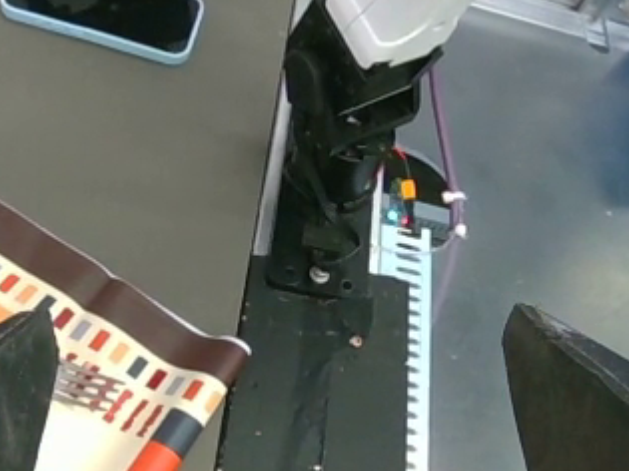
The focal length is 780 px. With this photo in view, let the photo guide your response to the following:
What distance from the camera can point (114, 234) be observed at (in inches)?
20.24

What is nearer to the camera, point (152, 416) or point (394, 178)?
point (152, 416)

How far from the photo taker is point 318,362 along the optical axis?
1.648 feet

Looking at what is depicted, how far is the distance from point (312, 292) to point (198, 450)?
131mm

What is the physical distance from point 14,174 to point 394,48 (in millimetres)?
266

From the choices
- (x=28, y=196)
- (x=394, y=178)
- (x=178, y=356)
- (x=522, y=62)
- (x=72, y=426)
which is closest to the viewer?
(x=72, y=426)

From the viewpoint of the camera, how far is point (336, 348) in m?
0.511

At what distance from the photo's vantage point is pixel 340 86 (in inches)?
18.46

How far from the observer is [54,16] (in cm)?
59.1

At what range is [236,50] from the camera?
63.8cm

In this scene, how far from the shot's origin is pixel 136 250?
512 mm

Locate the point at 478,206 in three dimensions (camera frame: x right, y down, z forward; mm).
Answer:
(127, -23, 618)

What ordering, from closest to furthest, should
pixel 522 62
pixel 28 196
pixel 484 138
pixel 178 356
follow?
pixel 178 356, pixel 28 196, pixel 484 138, pixel 522 62

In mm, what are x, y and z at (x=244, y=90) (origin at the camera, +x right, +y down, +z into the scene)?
(-56, -115, 617)

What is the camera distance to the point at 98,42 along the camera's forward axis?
599 millimetres

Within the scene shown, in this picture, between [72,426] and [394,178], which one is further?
[394,178]

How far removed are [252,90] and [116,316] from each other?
0.751ft

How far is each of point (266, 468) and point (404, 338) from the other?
0.132 m

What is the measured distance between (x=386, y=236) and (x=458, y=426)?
0.145 meters

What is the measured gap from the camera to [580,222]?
0.637m

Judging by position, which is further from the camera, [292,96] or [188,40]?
[188,40]

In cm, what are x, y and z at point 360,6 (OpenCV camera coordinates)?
(2.5, -12.9, 44.0)
